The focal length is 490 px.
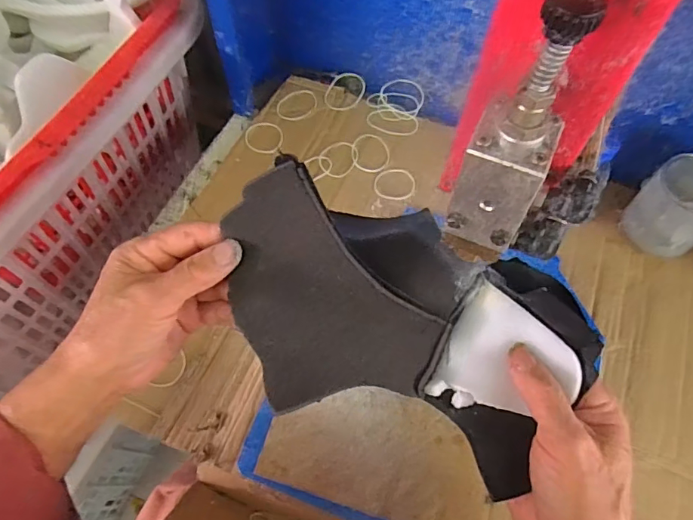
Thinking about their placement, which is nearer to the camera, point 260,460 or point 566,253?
point 260,460

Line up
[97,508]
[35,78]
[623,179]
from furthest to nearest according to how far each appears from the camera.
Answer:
[97,508] → [623,179] → [35,78]

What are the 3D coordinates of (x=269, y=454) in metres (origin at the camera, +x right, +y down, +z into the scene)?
(-0.069, 0.176, 0.440)

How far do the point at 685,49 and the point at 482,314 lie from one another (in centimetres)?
35.1

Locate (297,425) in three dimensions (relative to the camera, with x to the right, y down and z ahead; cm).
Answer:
(-4.5, 15.4, 45.5)

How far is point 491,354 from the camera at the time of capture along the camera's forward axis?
12.19 inches

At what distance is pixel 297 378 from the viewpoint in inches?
11.67

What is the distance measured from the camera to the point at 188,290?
30.6 centimetres

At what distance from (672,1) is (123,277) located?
0.298 meters

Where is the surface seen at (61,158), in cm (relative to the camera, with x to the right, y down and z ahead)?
(-28.2, -10.1, 48.2)

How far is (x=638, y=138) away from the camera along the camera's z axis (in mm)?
557

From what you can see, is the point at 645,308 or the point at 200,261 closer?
the point at 200,261

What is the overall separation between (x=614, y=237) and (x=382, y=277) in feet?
1.293

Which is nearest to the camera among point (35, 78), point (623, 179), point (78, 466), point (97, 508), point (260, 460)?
point (260, 460)

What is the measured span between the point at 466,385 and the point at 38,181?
0.436 m

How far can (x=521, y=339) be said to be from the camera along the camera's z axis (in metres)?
0.309

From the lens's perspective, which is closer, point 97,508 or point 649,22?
point 649,22

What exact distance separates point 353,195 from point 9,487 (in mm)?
418

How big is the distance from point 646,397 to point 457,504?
0.220 m

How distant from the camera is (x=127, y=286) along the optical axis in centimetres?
29.5

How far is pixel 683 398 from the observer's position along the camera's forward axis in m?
0.482

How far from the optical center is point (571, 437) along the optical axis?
0.263m

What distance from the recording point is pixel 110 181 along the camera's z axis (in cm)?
61.5
